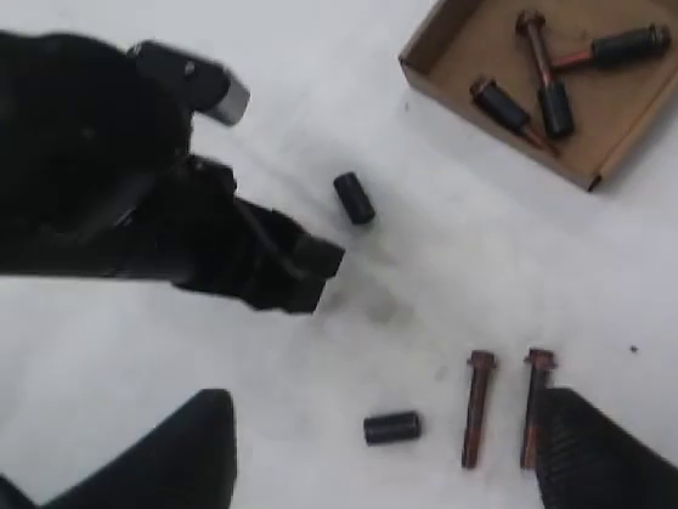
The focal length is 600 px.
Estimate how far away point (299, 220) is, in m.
0.43
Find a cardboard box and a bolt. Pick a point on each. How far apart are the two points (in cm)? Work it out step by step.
Cardboard box: pixel (465, 39), depth ≈ 42.3 cm
Bolt: pixel (481, 361), depth ≈ 37.4 cm
Gap across the image ≈ 21.9 cm
Depth gap = 42.3 − 37.4 = 4.9 cm
Straight-line distance = √(gap across the image² + depth gap²) = √(21.9² + 4.9²) = 22.4 cm
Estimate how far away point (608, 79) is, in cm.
39.8
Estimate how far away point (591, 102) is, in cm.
39.8
